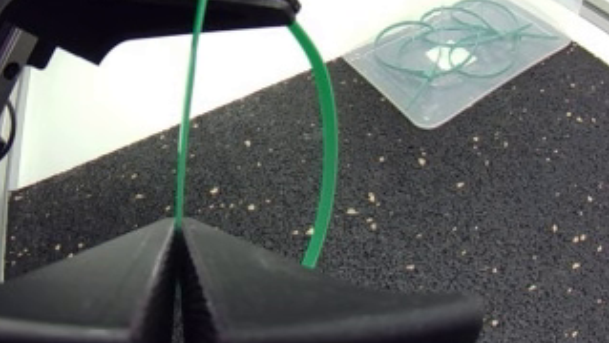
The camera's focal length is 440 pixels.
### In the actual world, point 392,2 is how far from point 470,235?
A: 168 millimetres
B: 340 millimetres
B

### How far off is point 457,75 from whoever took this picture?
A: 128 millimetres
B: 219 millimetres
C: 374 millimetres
C

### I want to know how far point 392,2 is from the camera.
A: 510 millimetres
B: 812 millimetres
A

